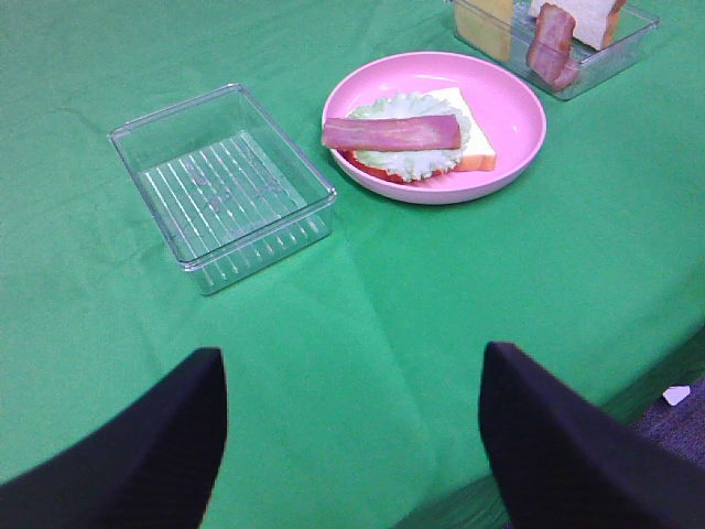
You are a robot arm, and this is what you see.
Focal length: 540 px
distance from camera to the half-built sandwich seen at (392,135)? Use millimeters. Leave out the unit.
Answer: 499
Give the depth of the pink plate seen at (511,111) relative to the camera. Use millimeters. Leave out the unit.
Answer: 549
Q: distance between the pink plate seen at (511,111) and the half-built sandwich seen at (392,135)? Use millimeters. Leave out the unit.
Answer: 136
